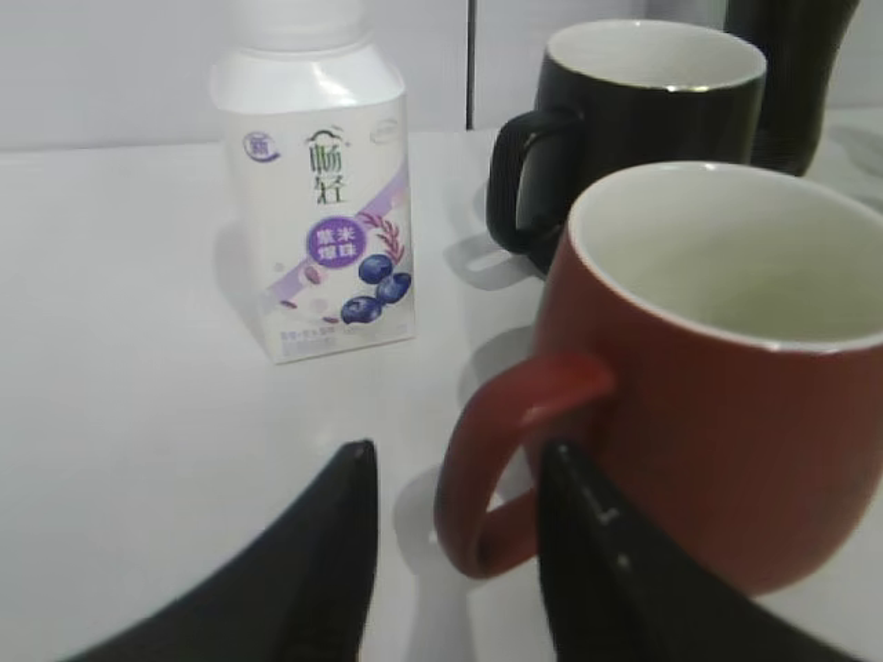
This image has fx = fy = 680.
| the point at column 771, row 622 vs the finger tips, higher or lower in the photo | lower |
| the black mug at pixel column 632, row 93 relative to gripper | right 6.0 cm, up 6.1 cm, forward 14.1 cm |
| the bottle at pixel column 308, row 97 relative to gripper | left 4.1 cm, up 6.2 cm, forward 10.2 cm |
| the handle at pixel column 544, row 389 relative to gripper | right 1.8 cm, up 1.0 cm, forward 2.6 cm |
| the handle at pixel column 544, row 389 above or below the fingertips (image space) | above |
